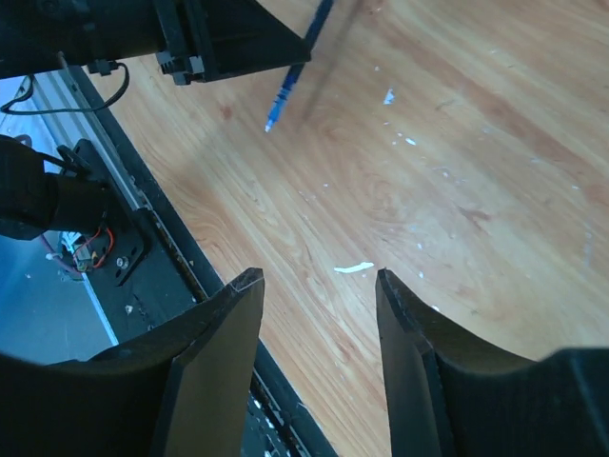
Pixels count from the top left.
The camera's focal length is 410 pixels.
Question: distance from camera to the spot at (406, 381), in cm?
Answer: 8.3cm

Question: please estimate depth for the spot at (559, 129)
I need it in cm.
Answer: 24.9cm

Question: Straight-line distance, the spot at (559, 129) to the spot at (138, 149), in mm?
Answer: 429mm

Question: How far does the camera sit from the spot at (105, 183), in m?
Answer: 0.503m

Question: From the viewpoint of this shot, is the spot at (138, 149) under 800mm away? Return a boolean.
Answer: true

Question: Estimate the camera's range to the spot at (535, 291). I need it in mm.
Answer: 249mm

